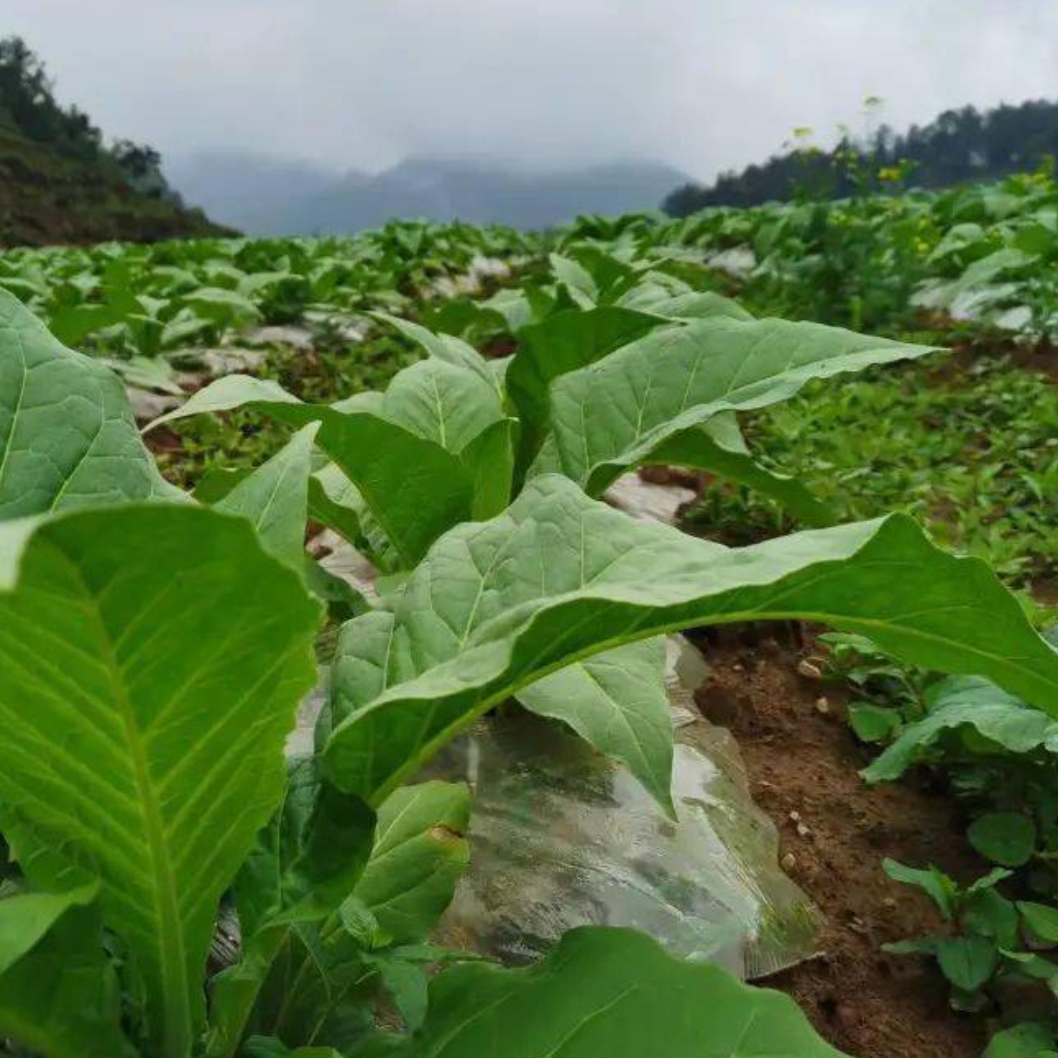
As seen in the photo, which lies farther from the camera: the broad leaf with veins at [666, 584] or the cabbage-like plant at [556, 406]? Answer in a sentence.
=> The cabbage-like plant is further away.
